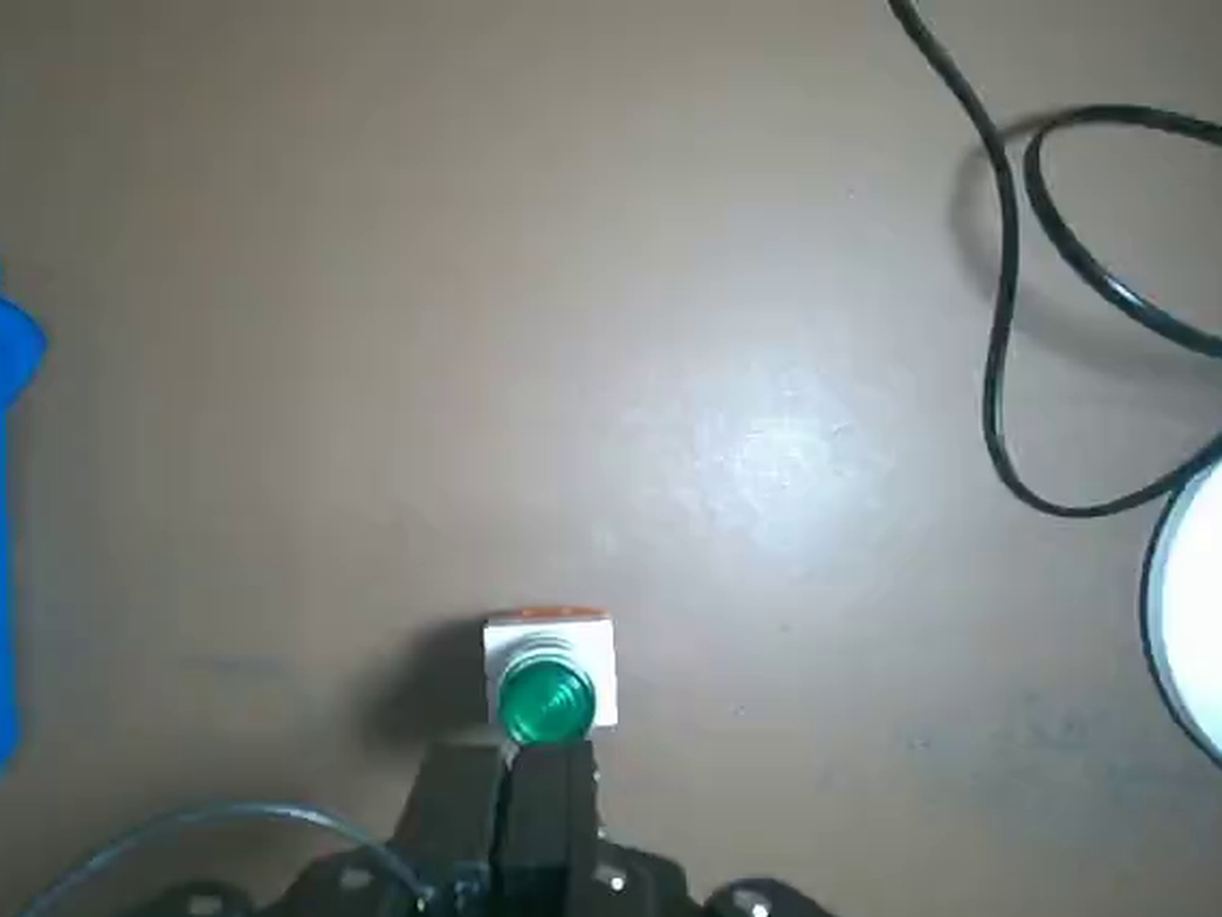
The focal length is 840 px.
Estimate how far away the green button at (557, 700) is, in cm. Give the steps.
Actual size: about 2.4 cm
Endpoints: (498, 700), (594, 700)
Size in pixels = 594 - 498 = 96 px
Distance = focal length * actual size / size in pixels = 840 * 2.4 / 96 = 21.0 cm
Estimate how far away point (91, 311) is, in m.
0.275
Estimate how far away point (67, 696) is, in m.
0.282
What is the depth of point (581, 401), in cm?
27.7
